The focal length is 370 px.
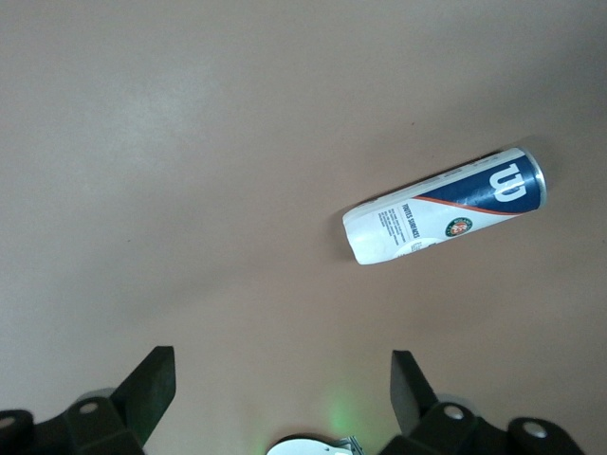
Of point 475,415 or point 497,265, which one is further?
point 497,265

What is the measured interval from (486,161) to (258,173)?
10.30 inches

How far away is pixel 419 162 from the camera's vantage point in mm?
441

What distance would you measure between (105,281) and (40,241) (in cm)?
10.2

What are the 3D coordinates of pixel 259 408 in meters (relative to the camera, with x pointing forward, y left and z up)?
(0.625, 0.080, -0.302)

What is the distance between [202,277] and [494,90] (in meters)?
0.435

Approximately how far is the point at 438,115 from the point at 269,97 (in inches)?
7.62

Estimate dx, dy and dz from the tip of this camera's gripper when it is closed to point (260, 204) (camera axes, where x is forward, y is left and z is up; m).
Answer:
(0.308, 0.049, 0.097)

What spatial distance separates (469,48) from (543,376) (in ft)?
1.634

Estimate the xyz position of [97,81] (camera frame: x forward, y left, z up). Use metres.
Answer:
(0.419, 0.240, 0.172)

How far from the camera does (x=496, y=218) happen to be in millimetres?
396

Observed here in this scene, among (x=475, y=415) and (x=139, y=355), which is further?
(x=139, y=355)

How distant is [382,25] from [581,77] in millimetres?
224

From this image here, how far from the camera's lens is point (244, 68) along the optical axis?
406mm

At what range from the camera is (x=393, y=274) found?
506 millimetres

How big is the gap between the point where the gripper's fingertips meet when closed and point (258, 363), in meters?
0.450

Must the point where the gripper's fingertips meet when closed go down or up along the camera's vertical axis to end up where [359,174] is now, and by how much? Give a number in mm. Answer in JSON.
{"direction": "up", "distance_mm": 131}

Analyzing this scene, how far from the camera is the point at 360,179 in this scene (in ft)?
1.487

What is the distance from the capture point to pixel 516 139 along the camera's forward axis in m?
0.426

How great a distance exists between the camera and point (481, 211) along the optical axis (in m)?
0.389

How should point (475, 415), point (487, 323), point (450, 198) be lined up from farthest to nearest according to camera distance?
1. point (487, 323)
2. point (450, 198)
3. point (475, 415)

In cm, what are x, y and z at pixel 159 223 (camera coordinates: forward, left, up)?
(48.9, 19.6, 1.1)

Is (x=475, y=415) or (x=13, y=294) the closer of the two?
(x=475, y=415)

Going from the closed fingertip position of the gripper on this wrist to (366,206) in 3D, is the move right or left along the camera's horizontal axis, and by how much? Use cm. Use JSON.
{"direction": "right", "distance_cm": 8.0}

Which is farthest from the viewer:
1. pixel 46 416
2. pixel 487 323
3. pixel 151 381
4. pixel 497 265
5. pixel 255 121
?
pixel 46 416

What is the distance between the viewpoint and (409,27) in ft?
1.255

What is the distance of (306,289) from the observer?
1.711 feet
